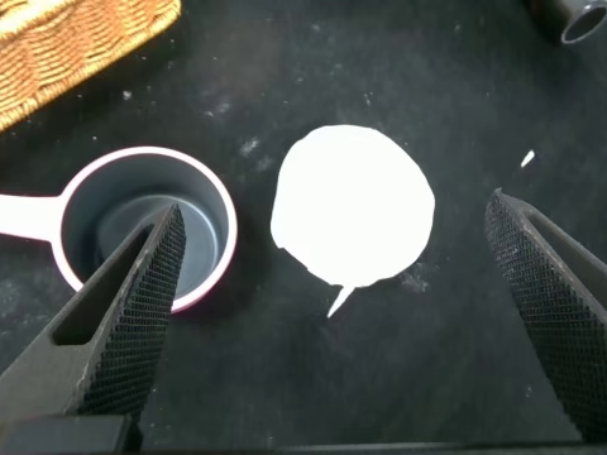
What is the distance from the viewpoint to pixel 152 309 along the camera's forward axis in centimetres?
9.1

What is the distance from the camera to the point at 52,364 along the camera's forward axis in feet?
0.217

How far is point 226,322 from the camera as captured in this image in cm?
24.8

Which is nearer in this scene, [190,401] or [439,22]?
[190,401]

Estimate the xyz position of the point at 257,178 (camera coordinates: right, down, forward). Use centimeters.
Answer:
(-3.2, -3.4, 28.1)

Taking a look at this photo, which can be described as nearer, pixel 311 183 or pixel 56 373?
pixel 56 373

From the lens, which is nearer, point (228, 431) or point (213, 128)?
point (228, 431)

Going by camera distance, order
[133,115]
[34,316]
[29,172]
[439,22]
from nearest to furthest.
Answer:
[34,316] → [29,172] → [133,115] → [439,22]

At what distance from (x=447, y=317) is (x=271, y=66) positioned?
0.738 ft

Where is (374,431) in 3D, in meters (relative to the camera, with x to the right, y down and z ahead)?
(0.044, 0.124, 0.248)

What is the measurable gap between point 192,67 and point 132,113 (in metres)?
0.056

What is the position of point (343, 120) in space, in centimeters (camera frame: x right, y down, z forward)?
(3.1, -8.2, 31.2)

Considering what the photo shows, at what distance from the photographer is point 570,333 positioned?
8.5 cm

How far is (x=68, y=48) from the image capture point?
24.0 cm

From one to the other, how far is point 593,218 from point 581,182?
3.2 cm

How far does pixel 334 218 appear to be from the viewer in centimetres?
25.0

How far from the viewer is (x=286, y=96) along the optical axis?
1.005 feet

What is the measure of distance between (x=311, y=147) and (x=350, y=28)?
0.472 ft

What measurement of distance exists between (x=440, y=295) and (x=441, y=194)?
0.258 ft

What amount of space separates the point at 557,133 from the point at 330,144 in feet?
0.763

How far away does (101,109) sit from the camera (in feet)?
0.883

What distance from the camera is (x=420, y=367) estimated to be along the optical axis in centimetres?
26.7

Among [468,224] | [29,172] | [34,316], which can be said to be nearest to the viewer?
[34,316]
